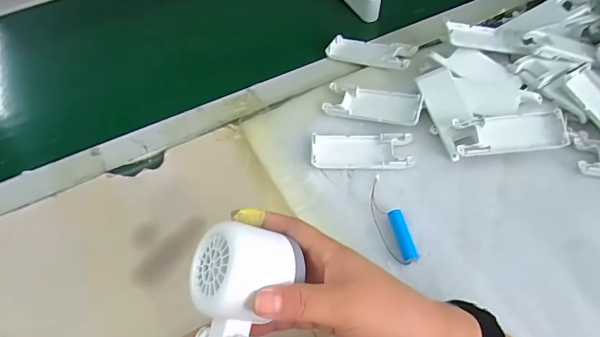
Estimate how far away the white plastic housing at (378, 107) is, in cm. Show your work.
Edge pixels: (323, 103), (419, 116)
Physical size ≈ 10.7 cm
Apparent size = √((419 - 323)² + (116 - 103)²) = 97 px
Focal length ≈ 440 px
Depth = focal length · physical size / apparent size = 440 · 10.7 / 97 = 48.5 cm
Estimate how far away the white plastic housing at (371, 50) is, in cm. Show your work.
Edge pixels: (325, 49), (410, 60)
Physical size ≈ 10.5 cm
Apparent size = √((410 - 325)² + (60 - 49)²) = 86 px
Depth = focal length · physical size / apparent size = 440 · 10.5 / 86 = 53.7 cm
